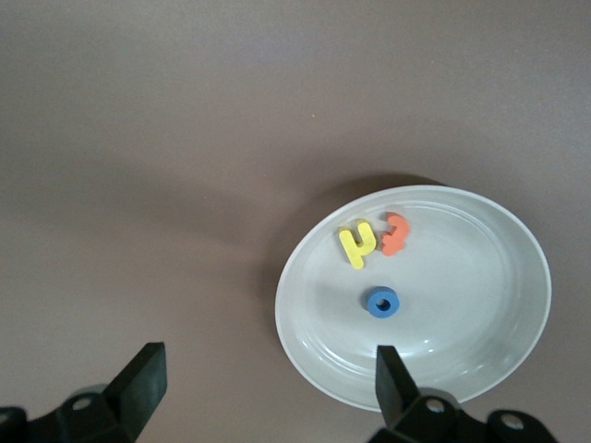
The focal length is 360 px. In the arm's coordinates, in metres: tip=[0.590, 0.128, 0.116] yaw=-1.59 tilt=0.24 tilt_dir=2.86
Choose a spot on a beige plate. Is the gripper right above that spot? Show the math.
Beige plate: at (480, 305)
Spot straight below the gripper: (288, 263)
Error right in the image ≈ 0.147 m
Error up in the image ≈ -0.046 m
Image right, in the arm's axes = (cos(yaw), sin(yaw)) = (cos(-1.59), sin(-1.59)) = (-0.019, -1.000)
Image up, in the arm's axes = (-sin(yaw), cos(yaw)) = (1.000, -0.019)
Move = error right × image right + error up × image up = 0.147 × (-0.019, -1.000) + (-0.046) × (1.000, -0.019) = (-0.049, -0.146) m
New position = tip + move = (0.590, 0.128) + (-0.049, -0.146) = (0.541, -0.018) m
Length of the move = √((-0.049)² + (-0.146)²) = 0.154 m
Lined up (within 0.02 m)? 0.154 ≥ 0.02, so no
